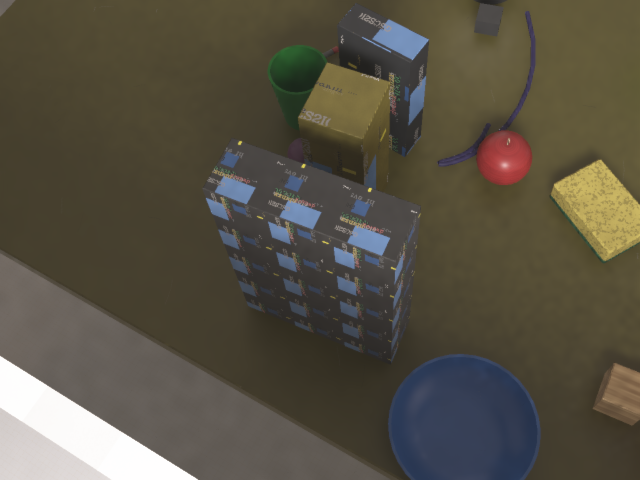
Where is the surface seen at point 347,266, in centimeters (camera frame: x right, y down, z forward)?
(2.3, 2.2, 68.6)

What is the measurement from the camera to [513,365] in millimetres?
870

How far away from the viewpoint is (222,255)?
0.948 metres

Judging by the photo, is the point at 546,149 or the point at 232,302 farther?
the point at 546,149

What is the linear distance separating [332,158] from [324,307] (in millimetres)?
152

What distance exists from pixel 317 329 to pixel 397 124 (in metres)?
0.255

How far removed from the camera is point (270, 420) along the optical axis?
156.9 cm

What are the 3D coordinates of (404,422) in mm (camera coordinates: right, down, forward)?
(87, 187, 835)

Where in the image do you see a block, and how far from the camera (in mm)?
(488, 19), 1045 mm

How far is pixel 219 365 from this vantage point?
35.05 inches

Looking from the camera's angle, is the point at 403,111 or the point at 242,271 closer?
the point at 242,271

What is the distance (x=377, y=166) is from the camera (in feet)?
2.890

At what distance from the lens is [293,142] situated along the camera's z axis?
0.969m

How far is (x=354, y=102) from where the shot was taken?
78.8cm

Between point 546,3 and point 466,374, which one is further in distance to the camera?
point 546,3

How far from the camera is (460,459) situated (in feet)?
2.712

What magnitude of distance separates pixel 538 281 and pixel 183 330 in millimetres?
401

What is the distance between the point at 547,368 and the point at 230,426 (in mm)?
846
